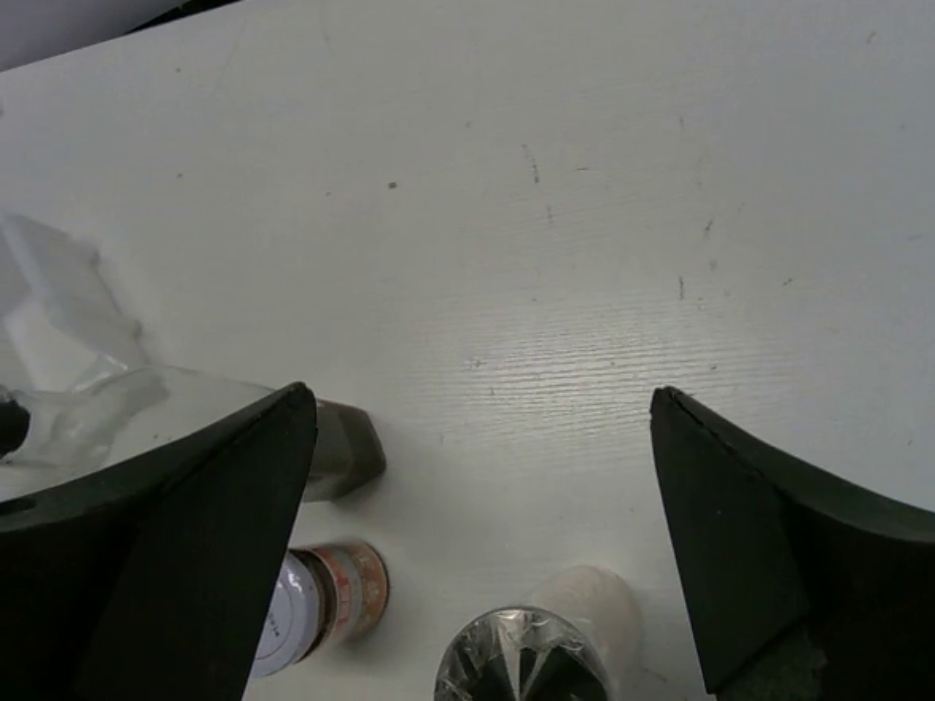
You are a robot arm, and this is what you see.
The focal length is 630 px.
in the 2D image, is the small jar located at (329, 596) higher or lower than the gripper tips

lower

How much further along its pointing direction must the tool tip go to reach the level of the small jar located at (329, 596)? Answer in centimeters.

1.8 cm

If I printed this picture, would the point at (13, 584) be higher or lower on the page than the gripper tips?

lower

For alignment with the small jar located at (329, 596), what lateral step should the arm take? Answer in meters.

0.092 m to the left

